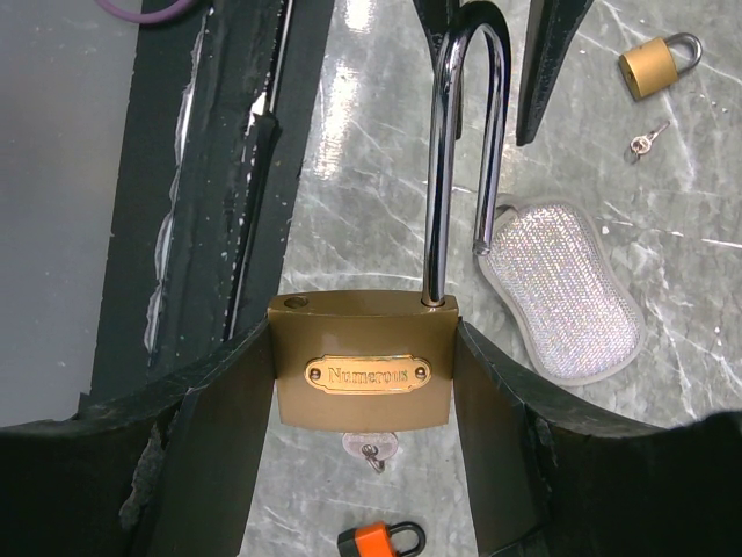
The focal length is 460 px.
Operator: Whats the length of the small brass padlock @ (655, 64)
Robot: That's around 2.4 inches.
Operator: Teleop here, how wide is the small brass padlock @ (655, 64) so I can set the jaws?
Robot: Something like 1.4 inches.
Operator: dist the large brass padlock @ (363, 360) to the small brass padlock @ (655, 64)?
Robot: approx 13.8 inches
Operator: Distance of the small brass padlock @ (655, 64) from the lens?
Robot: Looks like 13.5 inches.
